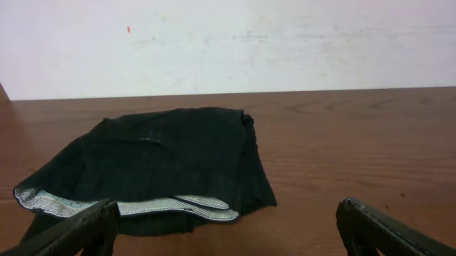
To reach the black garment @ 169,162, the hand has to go left.
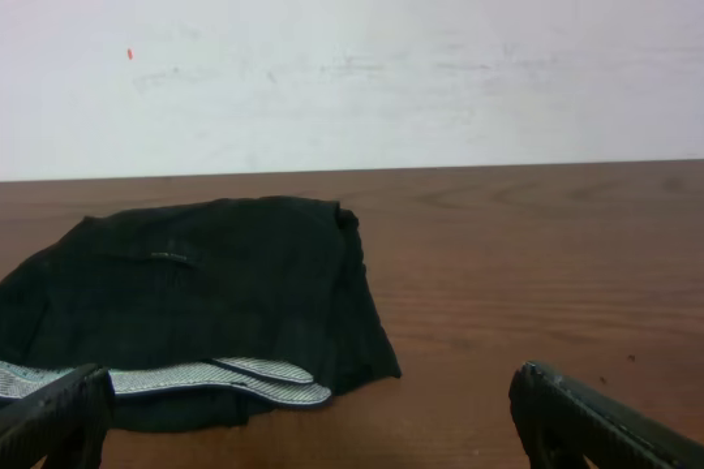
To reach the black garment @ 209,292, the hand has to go left.
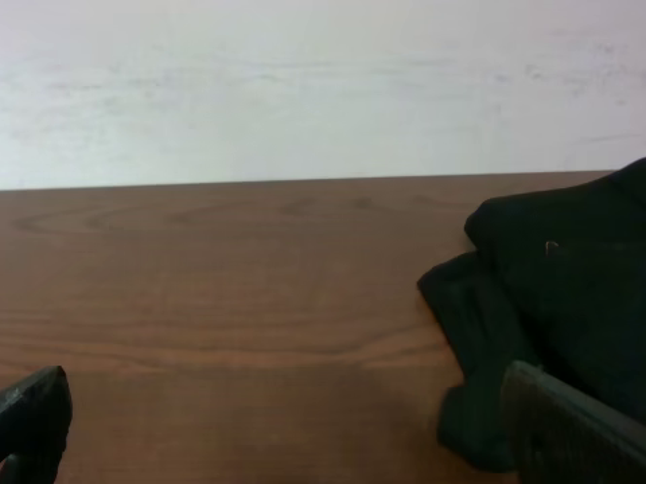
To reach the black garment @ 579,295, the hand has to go right.
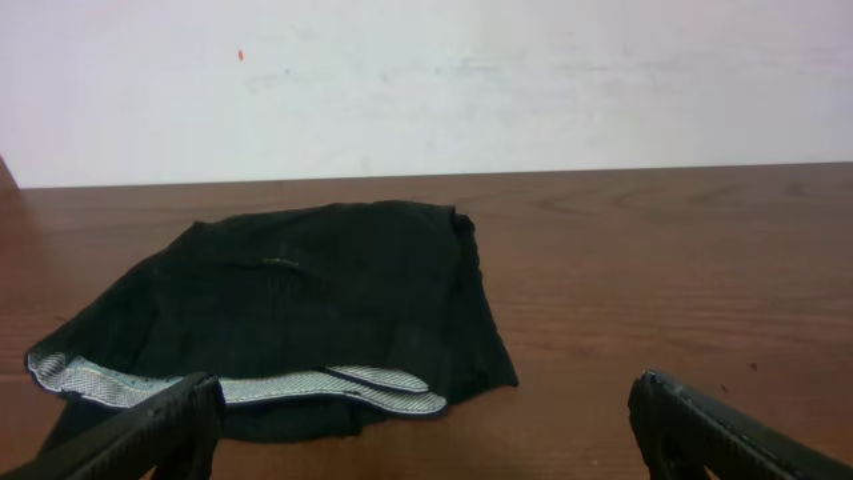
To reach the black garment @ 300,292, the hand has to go left.
